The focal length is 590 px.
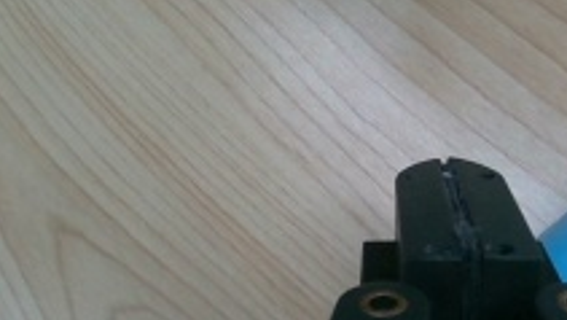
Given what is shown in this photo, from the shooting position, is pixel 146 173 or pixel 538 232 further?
pixel 146 173

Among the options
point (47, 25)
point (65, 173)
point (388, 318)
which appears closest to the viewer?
point (388, 318)

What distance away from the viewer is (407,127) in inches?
5.76

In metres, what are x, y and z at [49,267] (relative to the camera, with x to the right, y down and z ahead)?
(-0.058, 0.027, 0.160)

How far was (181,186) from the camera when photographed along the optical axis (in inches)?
6.23

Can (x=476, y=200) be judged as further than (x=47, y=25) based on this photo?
No

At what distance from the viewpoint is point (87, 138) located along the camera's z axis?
0.173 metres

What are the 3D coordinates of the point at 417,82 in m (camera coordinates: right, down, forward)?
(0.035, -0.020, 0.150)

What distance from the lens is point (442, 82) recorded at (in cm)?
14.8

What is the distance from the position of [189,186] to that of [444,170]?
0.074 metres

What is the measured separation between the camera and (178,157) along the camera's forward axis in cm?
16.2

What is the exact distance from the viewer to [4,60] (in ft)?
0.634

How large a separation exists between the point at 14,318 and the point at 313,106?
9.1cm

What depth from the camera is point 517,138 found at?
13.6 centimetres

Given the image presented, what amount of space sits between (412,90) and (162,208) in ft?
0.233

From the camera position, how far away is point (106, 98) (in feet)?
0.581

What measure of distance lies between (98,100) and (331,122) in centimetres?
6.8

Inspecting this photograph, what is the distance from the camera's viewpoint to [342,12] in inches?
6.54

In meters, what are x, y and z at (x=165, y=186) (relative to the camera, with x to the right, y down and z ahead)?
(-0.030, 0.007, 0.160)

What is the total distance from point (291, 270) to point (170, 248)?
0.032 metres

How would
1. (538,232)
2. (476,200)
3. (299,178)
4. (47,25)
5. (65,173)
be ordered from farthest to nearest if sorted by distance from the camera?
(47,25), (65,173), (299,178), (538,232), (476,200)
